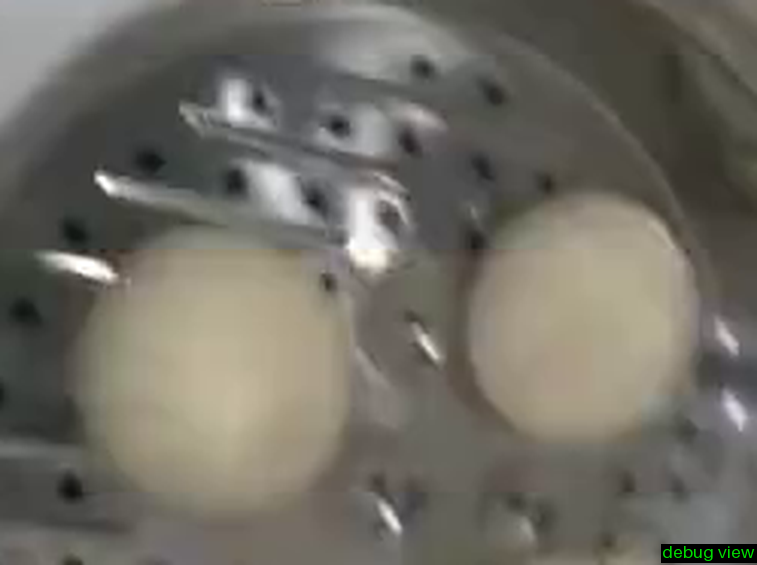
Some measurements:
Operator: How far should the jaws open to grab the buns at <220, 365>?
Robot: 6.9 cm
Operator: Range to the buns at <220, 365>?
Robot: 23.9 cm
